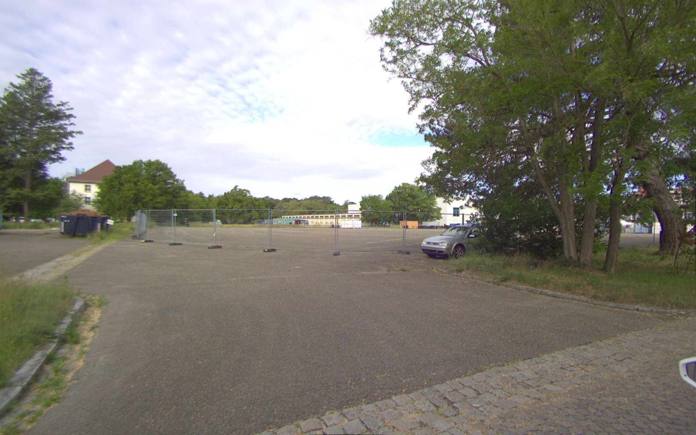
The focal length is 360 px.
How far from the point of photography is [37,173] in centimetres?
7295

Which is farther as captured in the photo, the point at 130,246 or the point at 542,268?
the point at 130,246

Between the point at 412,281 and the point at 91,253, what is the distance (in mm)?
13222

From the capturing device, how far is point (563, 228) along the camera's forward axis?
10.5 meters

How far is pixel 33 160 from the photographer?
7033 centimetres

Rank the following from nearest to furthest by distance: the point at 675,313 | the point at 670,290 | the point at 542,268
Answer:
1. the point at 675,313
2. the point at 670,290
3. the point at 542,268

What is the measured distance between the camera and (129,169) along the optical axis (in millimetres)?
68974

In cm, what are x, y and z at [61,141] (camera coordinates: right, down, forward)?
(-5827, -1519, 7182)

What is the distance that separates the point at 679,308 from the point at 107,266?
14.2 metres

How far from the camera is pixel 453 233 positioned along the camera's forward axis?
15.3m

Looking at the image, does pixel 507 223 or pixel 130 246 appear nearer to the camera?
pixel 507 223

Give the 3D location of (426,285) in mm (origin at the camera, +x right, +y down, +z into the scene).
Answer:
(1816, 1493, 8530)

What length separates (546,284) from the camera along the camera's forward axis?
840 centimetres

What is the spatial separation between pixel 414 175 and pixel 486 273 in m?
4.95

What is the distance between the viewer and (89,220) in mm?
26538

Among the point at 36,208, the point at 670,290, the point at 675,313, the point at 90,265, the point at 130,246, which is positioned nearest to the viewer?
the point at 675,313

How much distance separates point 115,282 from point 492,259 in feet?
32.4

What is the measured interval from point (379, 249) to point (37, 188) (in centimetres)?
8202

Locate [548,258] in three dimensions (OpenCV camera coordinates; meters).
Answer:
(5.98, 1.11, 10.78)

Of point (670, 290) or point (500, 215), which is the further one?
point (500, 215)

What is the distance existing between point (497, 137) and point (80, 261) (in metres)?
14.1

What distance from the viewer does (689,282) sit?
8.17 m

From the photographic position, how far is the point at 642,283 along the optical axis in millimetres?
8150
